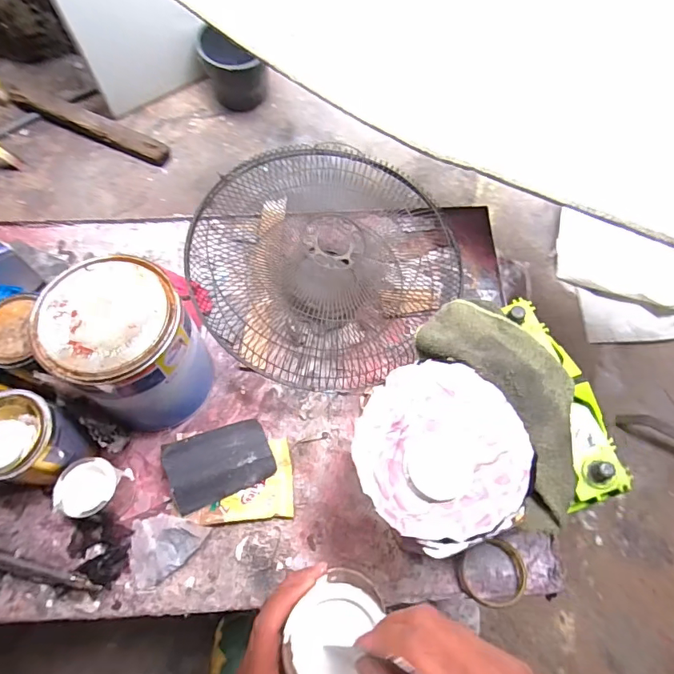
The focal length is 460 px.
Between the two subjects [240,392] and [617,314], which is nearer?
[240,392]

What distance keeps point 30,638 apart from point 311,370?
1.085m

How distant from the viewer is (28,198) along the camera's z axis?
164.1 centimetres

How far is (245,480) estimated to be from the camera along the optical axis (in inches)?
24.82

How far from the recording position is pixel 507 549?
0.616 metres

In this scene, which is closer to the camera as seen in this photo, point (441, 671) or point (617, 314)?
point (441, 671)

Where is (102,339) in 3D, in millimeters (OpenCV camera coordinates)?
(-259, 3, 510)

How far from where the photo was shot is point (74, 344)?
19.92 inches

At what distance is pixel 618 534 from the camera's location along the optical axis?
4.256 feet

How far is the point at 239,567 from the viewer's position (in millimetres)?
616

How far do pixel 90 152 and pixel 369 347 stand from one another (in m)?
1.618

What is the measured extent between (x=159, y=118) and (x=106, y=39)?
30.9 centimetres

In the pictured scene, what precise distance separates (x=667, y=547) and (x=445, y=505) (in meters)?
1.274

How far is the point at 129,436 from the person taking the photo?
66.1 centimetres

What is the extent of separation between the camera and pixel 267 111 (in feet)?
6.214

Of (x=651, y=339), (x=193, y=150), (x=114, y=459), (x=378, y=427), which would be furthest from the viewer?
(x=193, y=150)

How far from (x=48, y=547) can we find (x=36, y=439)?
18.5 centimetres

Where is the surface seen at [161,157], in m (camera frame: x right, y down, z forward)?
(-0.663, -0.678, 1.744)

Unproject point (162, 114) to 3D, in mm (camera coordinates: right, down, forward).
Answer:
(-719, -920, 1907)

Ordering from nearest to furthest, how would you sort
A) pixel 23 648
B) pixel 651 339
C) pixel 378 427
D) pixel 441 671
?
pixel 441 671 → pixel 378 427 → pixel 23 648 → pixel 651 339

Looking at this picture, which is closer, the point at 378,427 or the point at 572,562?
the point at 378,427

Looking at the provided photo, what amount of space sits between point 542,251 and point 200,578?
1.497m

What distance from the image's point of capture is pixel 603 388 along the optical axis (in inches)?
57.91
